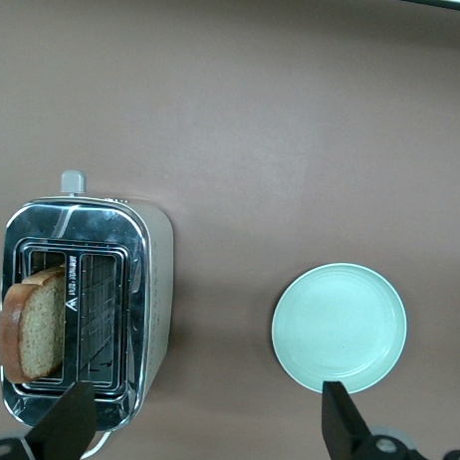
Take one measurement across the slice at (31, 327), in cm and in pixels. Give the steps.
Physical size ≈ 10.1 cm
Edges: (31, 276), (31, 380)
Size in pixels = 380 - 276 = 104 px
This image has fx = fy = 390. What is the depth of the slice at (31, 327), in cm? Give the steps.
Depth = focal length × physical size / size in pixels = 390 × 10.1 / 104 = 37.9 cm
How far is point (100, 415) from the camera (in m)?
0.41
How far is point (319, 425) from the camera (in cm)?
59.9
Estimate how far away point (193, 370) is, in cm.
59.0
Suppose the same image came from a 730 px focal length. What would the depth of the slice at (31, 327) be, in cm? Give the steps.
Depth = focal length × physical size / size in pixels = 730 × 10.1 / 104 = 70.9 cm
